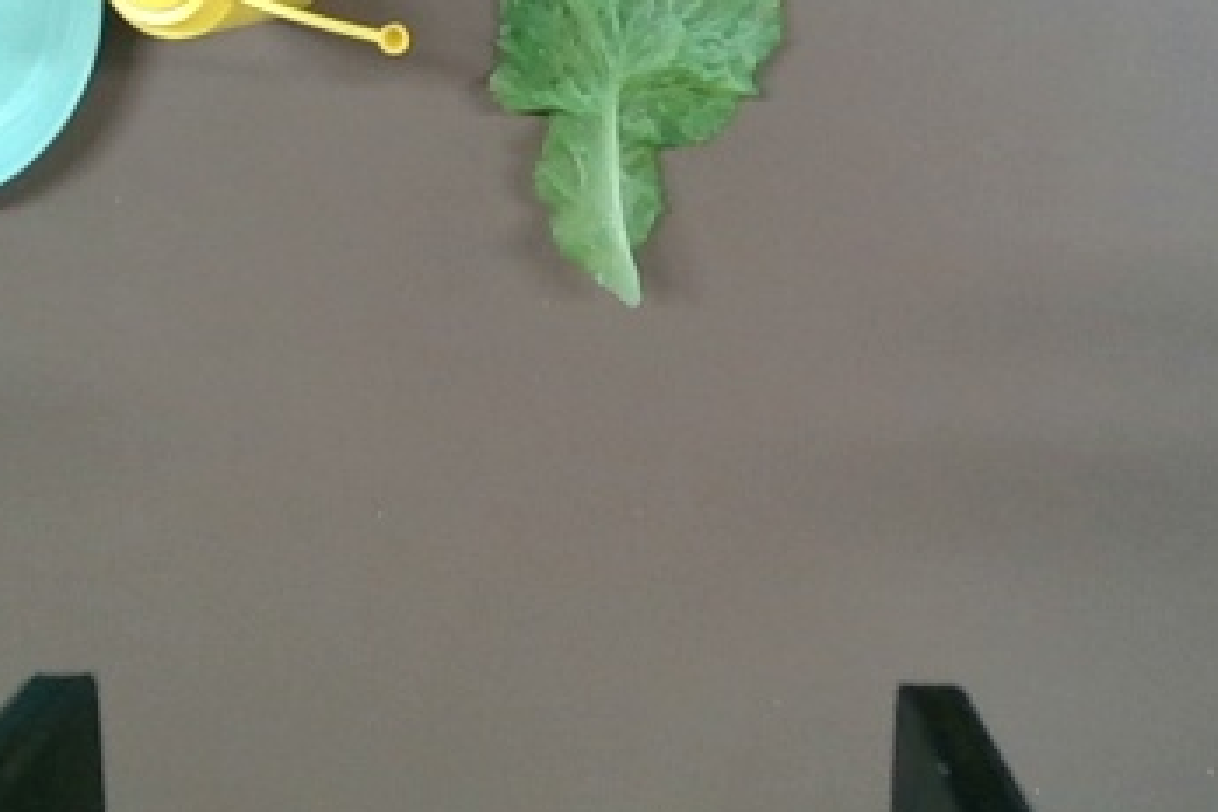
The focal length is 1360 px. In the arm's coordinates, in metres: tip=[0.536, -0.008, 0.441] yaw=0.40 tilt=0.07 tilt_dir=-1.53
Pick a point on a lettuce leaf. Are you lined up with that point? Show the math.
Lettuce leaf: pixel (635, 47)
Going straight down, the gripper lands at: (588, 186)
Gap right in the image ≈ 0.020 m
Gap up in the image ≈ 0.058 m
Image right, in the arm's axes = (cos(yaw), sin(yaw)) = (cos(0.40), sin(0.40)) = (0.921, 0.389)
Image up, in the arm's axes = (-sin(yaw), cos(yaw)) = (-0.389, 0.921)
Move = gap right × image right + gap up × image up = 0.020 × (0.921, 0.389) + 0.058 × (-0.389, 0.921) = (-0.004, 0.061) m
New position = tip + move = (0.536, -0.008) + (-0.004, 0.061) = (0.532, 0.053) m
Length of the move = √((-0.004)² + 0.061²) = 0.061 m
Lined up (within 0.02 m)? 0.061 ≥ 0.02, so no
